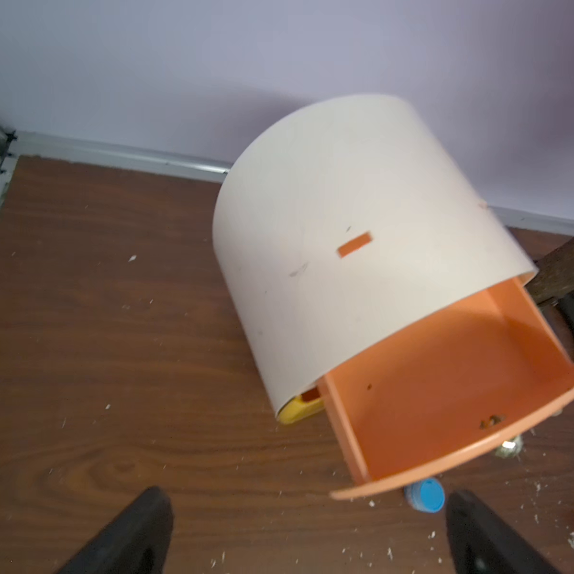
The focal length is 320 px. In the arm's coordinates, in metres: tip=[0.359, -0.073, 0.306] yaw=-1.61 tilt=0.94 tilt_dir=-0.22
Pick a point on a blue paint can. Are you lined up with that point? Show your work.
Blue paint can: pixel (425, 497)
Going straight down, the gripper lands at: (239, 484)
Gap right in the picture ~ 0.203 m
Gap up in the picture ~ -0.013 m
Picture right, in the arm's axes = (cos(yaw), sin(yaw)) = (cos(-1.61), sin(-1.61)) = (-0.039, -0.999)
Picture up, in the arm's axes = (-sin(yaw), cos(yaw)) = (0.999, -0.039)
Move = gap right * picture right + gap up * picture up = 0.203 * (-0.039, -0.999) + (-0.013) * (0.999, -0.039) = (-0.021, -0.202) m
New position = tip + move = (0.359, -0.073) + (-0.021, -0.202) = (0.338, -0.275) m
Distance to move = sqrt((-0.021)**2 + (-0.202)**2) = 0.203 m
Lined up (within 0.02 m)? 0.203 >= 0.02, so no
